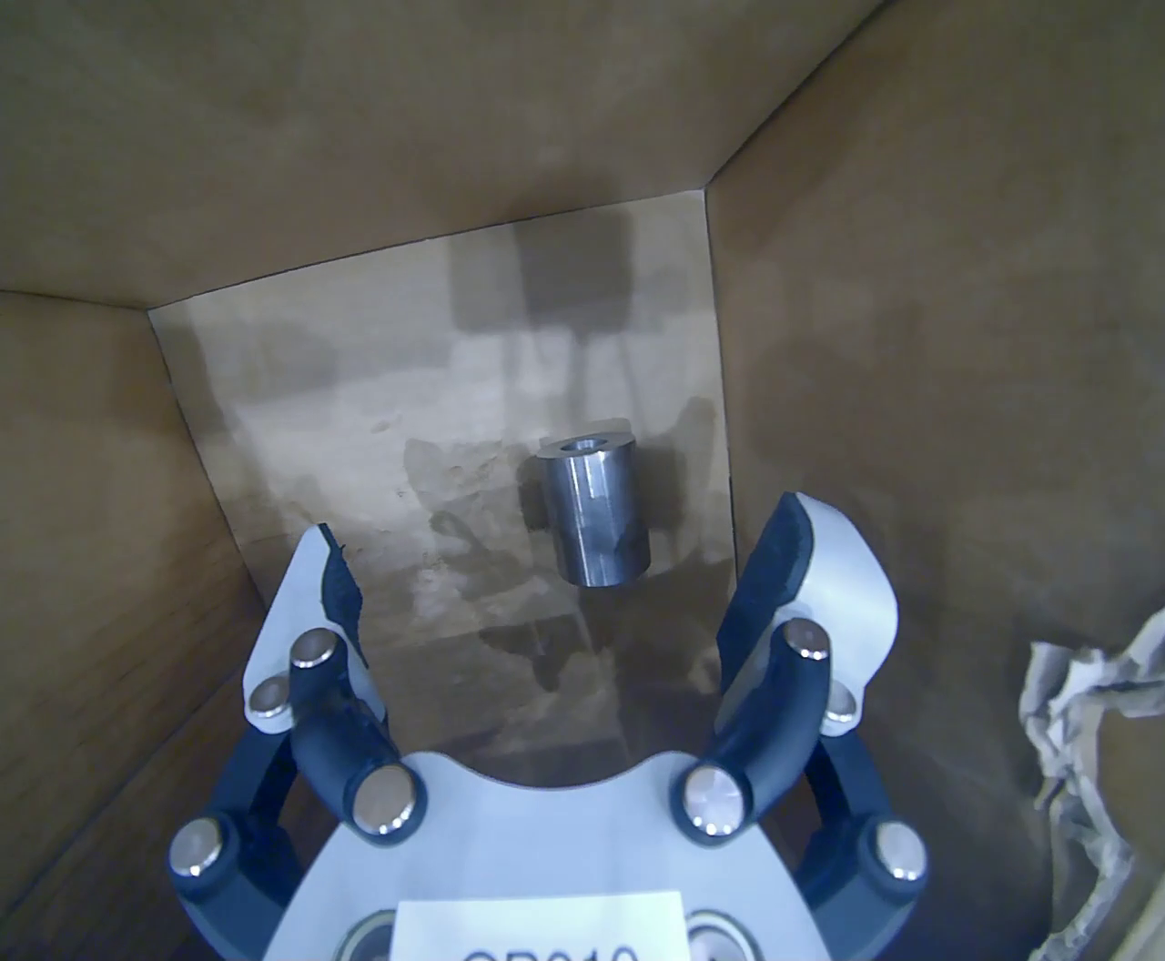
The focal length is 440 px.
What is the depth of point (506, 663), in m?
0.210
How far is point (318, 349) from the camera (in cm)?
17.0
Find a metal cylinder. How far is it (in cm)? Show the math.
Location: (591, 511)
Edges: (583, 435), (610, 586)
Apparent span = sqrt((610 - 583)**2 + (586 - 435)**2) = 153 px
Actual span ~ 5.9 cm
Depth = focal length * actual span / apparent span = 440 * 5.9 / 153 = 17.0 cm
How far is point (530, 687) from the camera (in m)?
0.214
